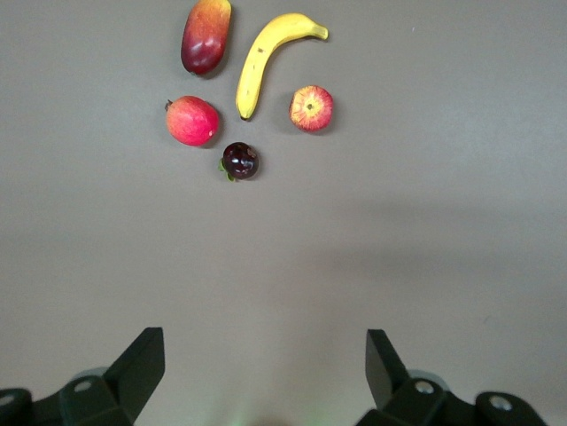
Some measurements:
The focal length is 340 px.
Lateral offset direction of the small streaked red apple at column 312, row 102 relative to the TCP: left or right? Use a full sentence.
With the gripper as reference, the small streaked red apple at column 312, row 102 sits to the right.
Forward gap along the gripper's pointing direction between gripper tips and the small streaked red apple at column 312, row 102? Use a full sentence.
Counting only the direction the gripper points, the small streaked red apple at column 312, row 102 is ahead of the jaw tips by 37.4 cm.
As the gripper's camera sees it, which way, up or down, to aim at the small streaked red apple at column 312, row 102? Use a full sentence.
For the jaws to point directly at the small streaked red apple at column 312, row 102, the camera frame direction is up.
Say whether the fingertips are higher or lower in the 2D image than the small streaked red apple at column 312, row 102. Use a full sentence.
In the 2D image, the fingertips appear lower than the small streaked red apple at column 312, row 102.
